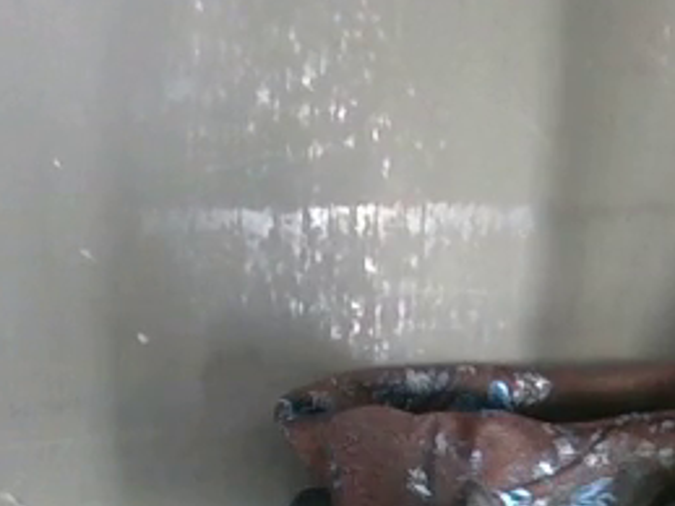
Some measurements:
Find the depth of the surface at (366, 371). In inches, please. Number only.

5.8

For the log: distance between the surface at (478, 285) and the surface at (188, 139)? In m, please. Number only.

0.048

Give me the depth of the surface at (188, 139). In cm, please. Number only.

13.0

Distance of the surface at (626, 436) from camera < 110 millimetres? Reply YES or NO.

NO

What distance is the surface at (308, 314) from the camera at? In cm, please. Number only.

14.1

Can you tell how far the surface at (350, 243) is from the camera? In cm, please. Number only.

14.1

